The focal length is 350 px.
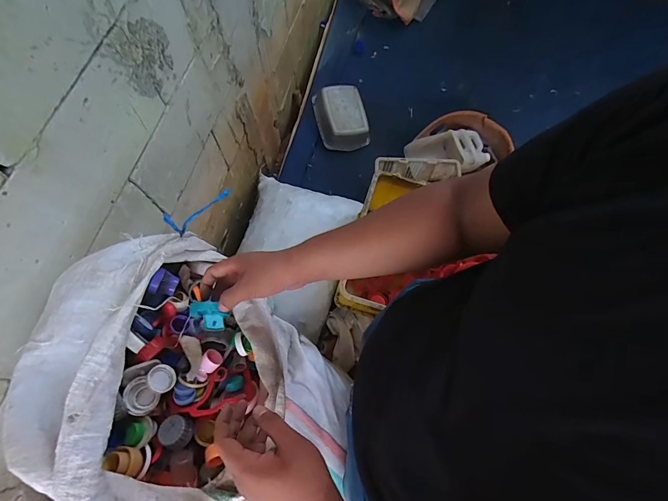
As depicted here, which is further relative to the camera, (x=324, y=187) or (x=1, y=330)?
(x=324, y=187)

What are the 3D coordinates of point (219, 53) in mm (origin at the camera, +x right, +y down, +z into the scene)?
(-320, -550, 977)

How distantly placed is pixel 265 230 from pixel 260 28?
70.7 centimetres

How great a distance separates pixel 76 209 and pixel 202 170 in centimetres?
45.9

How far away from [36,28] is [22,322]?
0.448 meters

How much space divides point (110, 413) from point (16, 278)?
30.0 centimetres

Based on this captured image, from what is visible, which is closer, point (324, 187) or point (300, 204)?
point (300, 204)

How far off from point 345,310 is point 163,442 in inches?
33.57

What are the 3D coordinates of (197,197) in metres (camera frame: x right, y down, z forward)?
(-0.409, -0.160, 1.046)

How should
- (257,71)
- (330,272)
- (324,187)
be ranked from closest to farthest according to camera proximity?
(330,272), (257,71), (324,187)

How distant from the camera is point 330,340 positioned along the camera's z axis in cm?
132.2

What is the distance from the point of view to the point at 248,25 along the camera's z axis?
111.9 cm

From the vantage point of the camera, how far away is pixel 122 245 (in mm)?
565

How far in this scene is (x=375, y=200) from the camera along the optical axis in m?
1.300

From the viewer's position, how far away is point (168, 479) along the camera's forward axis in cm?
51.5

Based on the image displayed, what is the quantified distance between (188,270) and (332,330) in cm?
79.6

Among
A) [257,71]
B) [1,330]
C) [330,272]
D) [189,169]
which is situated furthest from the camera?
[257,71]

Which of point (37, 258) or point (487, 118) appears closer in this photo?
point (37, 258)

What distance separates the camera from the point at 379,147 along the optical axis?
174.2 centimetres

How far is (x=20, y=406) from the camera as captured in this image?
44.1cm

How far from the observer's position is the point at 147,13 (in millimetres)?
695

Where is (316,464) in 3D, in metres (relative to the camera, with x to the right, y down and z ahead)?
(-0.018, 0.226, 0.370)

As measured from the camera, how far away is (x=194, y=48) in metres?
0.878
